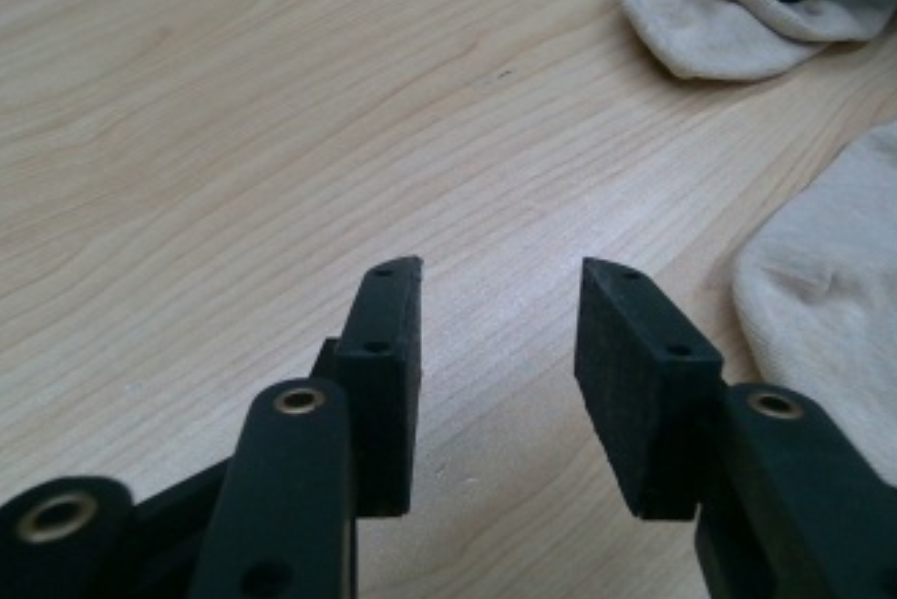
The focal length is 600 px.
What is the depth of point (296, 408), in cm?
7.0
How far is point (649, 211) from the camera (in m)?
0.182
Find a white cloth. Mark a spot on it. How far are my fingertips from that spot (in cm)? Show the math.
Where the fingertips would meet: pixel (493, 313), depth ≈ 11.4 cm
White cloth: pixel (715, 25), depth ≈ 22.0 cm
Forward = object depth − fingertip depth = 22.0 − 11.4 = 10.6 cm
Right of the fingertips ≈ 9.2 cm
Down from the fingertips ≈ -10.0 cm
Total distance = √(forward² + right² + down²) = √(10.6² + 9.2² + (-10.0)²) = 17.2 cm
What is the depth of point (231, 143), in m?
0.211
